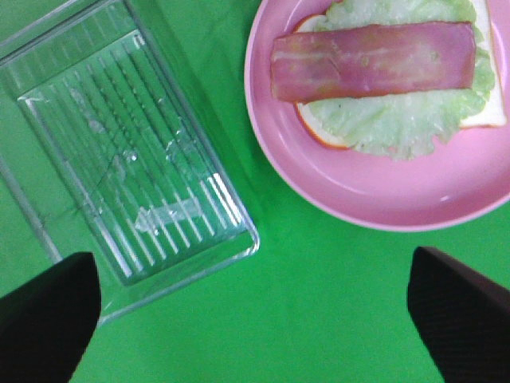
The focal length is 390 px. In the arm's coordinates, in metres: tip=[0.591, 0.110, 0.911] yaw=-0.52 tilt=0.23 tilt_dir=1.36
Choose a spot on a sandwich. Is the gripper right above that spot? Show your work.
Sandwich: pixel (383, 77)
Going straight down, the gripper lands at: (265, 182)
Gap right in the picture: about 0.072 m
Gap up in the picture: about 0.075 m
Picture right, in the arm's axes = (cos(yaw), sin(yaw)) = (cos(-0.52), sin(-0.52)) = (0.868, -0.497)
Picture up, in the arm's axes = (-sin(yaw), cos(yaw)) = (0.497, 0.868)
Move = gap right * picture right + gap up * picture up = 0.072 * (0.868, -0.497) + 0.075 * (0.497, 0.868) = (0.100, 0.029) m
Goal = tip + move = (0.591, 0.110) + (0.100, 0.029) = (0.691, 0.139) m
Length of the move = sqrt(0.100^2 + 0.029^2) = 0.104 m
Lined up (within 0.02 m)? 0.104 >= 0.02, so no
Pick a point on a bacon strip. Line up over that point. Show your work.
Bacon strip: pixel (370, 60)
Going straight down, the gripper lands at: (265, 182)
Gap right in the picture: about 0.064 m
Gap up in the picture: about 0.085 m
Picture right, in the arm's axes = (cos(yaw), sin(yaw)) = (cos(-0.52), sin(-0.52)) = (0.868, -0.497)
Picture up, in the arm's axes = (-sin(yaw), cos(yaw)) = (0.497, 0.868)
Move = gap right * picture right + gap up * picture up = 0.064 * (0.868, -0.497) + 0.085 * (0.497, 0.868) = (0.098, 0.042) m
Goal = tip + move = (0.591, 0.110) + (0.098, 0.042) = (0.689, 0.152) m
Length of the move = sqrt(0.098^2 + 0.042^2) = 0.107 m
Lined up before the move (within 0.02 m)? 0.107 >= 0.02, so no
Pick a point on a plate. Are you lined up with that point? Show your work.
Plate: pixel (441, 189)
Going straight down, the gripper lands at: (265, 182)
Gap right in the picture: about 0.124 m
Gap up in the picture: about 0.001 m
Picture right, in the arm's axes = (cos(yaw), sin(yaw)) = (cos(-0.52), sin(-0.52)) = (0.868, -0.497)
Picture up, in the arm's axes = (-sin(yaw), cos(yaw)) = (0.497, 0.868)
Move = gap right * picture right + gap up * picture up = 0.124 * (0.868, -0.497) + 0.001 * (0.497, 0.868) = (0.108, -0.061) m
Goal = tip + move = (0.591, 0.110) + (0.108, -0.061) = (0.699, 0.049) m
Length of the move = sqrt(0.108^2 + (-0.061)^2) = 0.124 m
Lined up (within 0.02 m)? 0.124 >= 0.02, so no
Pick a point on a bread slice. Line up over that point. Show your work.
Bread slice: pixel (492, 116)
Going straight down, the gripper lands at: (265, 182)
Gap right in the picture: about 0.147 m
Gap up in the picture: about 0.052 m
Picture right, in the arm's axes = (cos(yaw), sin(yaw)) = (cos(-0.52), sin(-0.52)) = (0.868, -0.497)
Picture up, in the arm's axes = (-sin(yaw), cos(yaw)) = (0.497, 0.868)
Move = gap right * picture right + gap up * picture up = 0.147 * (0.868, -0.497) + 0.052 * (0.497, 0.868) = (0.153, -0.028) m
Goal = tip + move = (0.591, 0.110) + (0.153, -0.028) = (0.744, 0.082) m
Length of the move = sqrt(0.153^2 + (-0.028)^2) = 0.156 m
Lined up before the move (within 0.02 m)? 0.156 >= 0.02, so no
